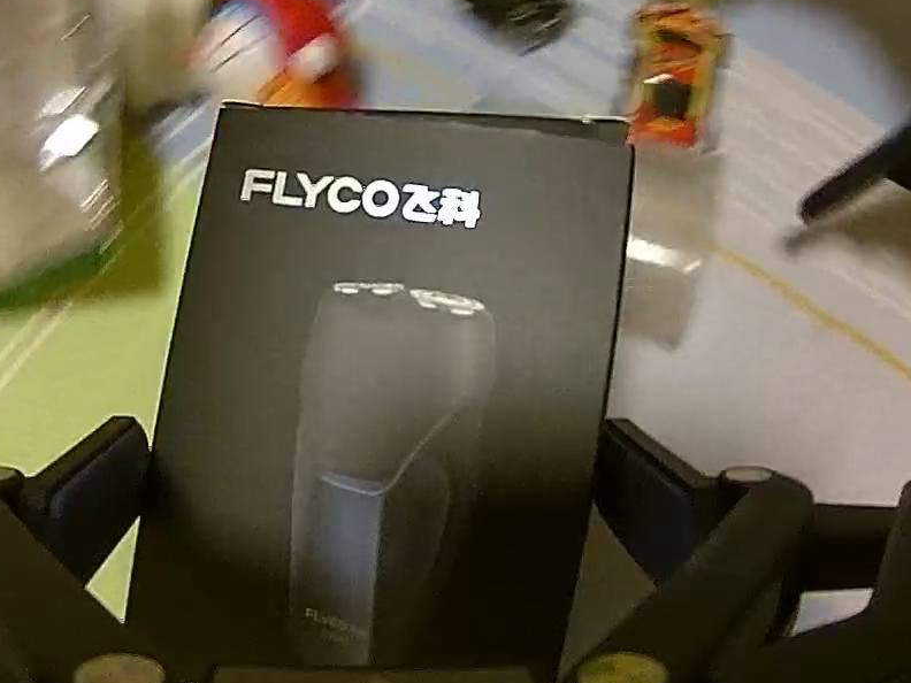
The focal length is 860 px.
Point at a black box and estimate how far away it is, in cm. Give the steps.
Pixel: (392, 338)
Opposite edges: (169, 358), (599, 422)
Size in pixels = √((599 - 169)² + (422 - 358)²) = 435 px
True size ≈ 7.2 cm
Distance from the camera = focal length × true size / size in pixels = 860 × 7.2 / 435 = 14.2 cm
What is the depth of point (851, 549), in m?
0.08
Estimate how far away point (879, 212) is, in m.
0.23
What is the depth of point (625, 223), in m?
0.14
